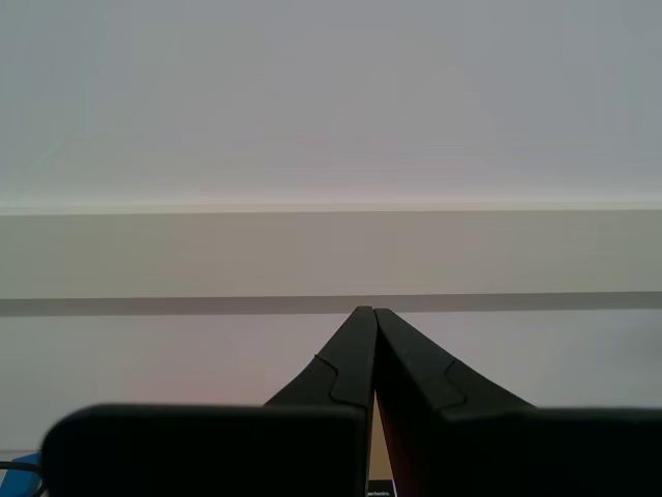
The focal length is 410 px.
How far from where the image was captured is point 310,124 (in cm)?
20.5

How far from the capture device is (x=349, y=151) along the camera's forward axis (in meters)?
0.211

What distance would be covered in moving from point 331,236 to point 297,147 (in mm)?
50

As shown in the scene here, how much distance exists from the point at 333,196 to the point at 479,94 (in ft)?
0.295

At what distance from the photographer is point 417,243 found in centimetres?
22.7

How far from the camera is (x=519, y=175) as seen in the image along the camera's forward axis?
0.220m

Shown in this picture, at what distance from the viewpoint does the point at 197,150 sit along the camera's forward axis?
20.6 cm

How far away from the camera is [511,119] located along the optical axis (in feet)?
0.691

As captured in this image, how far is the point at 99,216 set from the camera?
0.686 feet

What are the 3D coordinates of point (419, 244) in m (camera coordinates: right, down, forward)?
(0.049, -0.002, 0.227)

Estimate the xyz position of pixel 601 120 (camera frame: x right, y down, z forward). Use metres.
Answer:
(0.143, -0.067, 0.214)

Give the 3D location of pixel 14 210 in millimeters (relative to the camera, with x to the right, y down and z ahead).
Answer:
(-160, -19, 206)

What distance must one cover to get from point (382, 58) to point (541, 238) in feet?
0.433

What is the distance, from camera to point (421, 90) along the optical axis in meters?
0.203

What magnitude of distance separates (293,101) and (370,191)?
60 mm

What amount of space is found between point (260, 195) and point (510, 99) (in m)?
0.138

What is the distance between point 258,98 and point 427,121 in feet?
0.282

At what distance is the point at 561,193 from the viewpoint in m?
0.225
